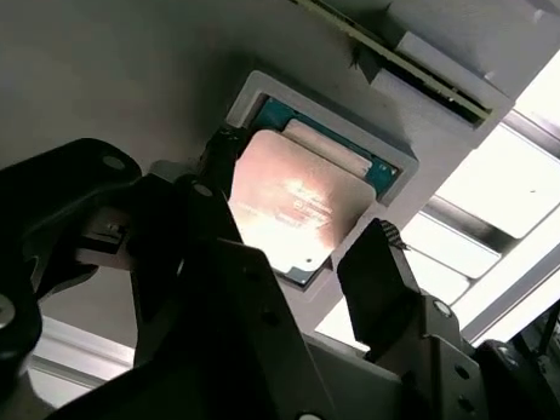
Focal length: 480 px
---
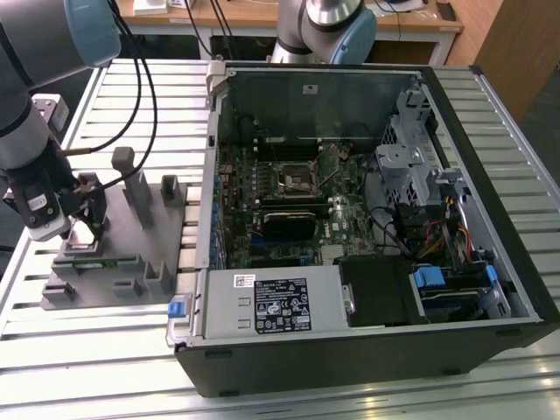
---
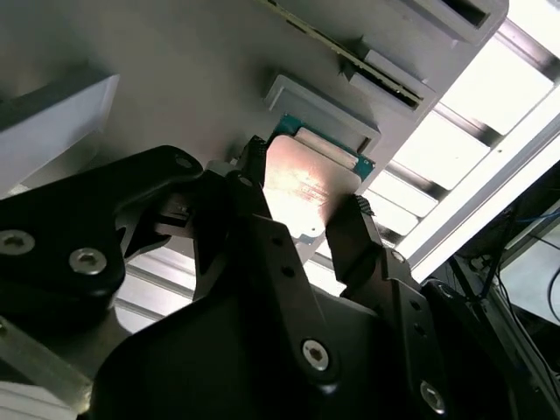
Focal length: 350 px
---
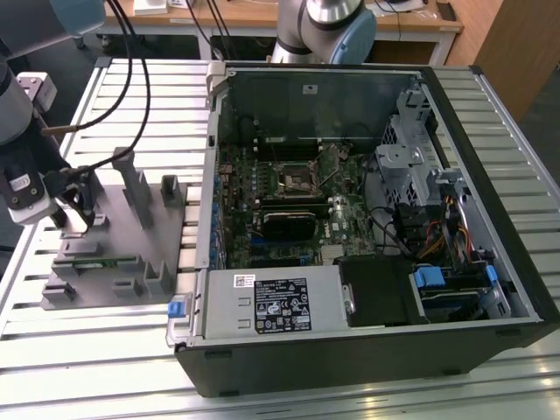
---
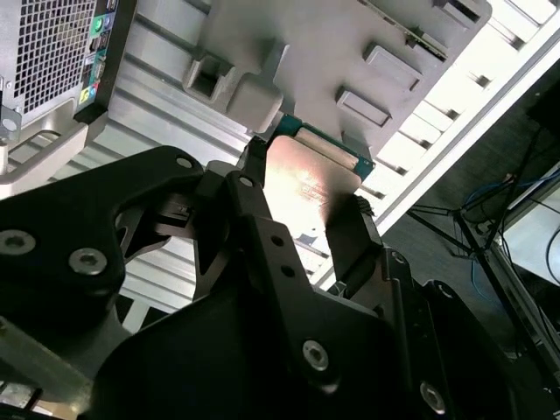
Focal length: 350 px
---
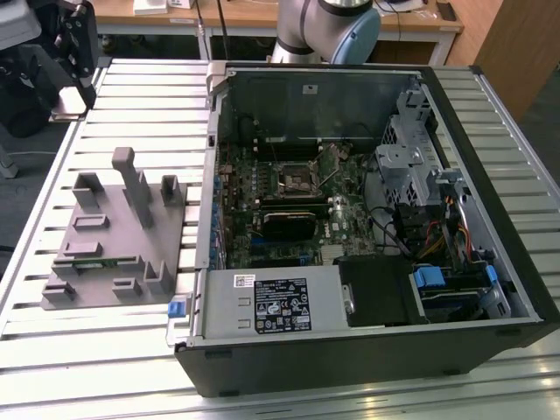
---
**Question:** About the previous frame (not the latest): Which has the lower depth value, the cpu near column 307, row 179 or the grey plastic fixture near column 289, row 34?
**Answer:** the cpu

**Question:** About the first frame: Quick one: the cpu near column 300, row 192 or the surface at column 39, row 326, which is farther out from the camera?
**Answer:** the cpu near column 300, row 192

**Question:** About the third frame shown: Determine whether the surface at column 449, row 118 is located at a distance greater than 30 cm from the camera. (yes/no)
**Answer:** no

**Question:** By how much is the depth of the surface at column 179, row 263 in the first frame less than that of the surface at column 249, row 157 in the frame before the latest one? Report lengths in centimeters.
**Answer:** 2.9 cm

